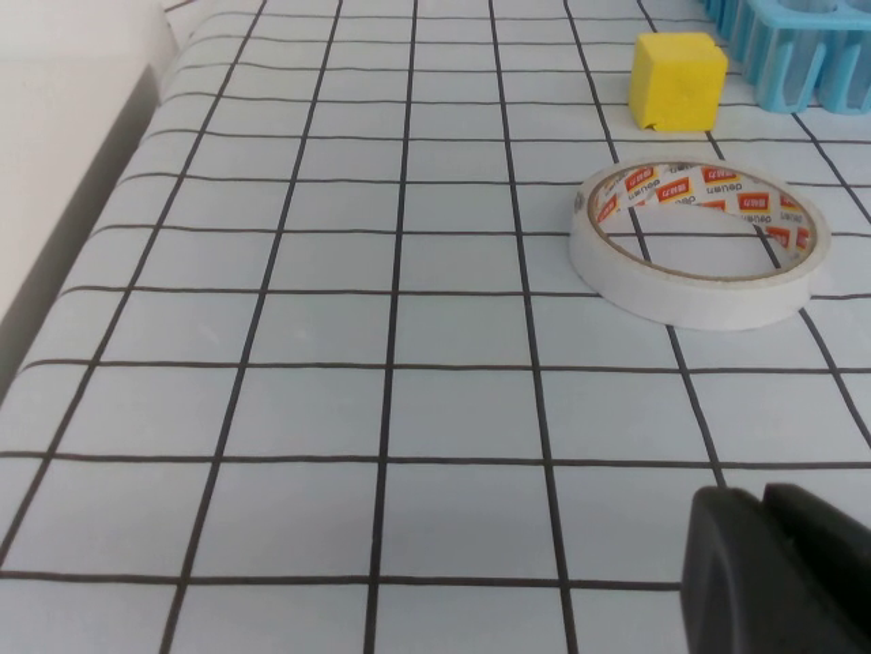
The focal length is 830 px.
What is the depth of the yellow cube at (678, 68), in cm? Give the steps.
Physical size ≈ 4.7 cm
Edge pixels: (678, 34), (678, 130)
Size in pixels = 130 - 34 = 96 px
Depth = focal length · physical size / size in pixels = 830 · 4.7 / 96 = 40.6 cm
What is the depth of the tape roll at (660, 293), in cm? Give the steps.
Physical size ≈ 9.0 cm
Edge pixels: (573, 225), (822, 261)
Size in pixels = √((822 - 573)² + (261 - 225)²) = 252 px
Depth = focal length · physical size / size in pixels = 830 · 9.0 / 252 = 29.6 cm
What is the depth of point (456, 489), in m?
0.242
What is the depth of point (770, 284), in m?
0.290
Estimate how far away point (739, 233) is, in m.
0.349
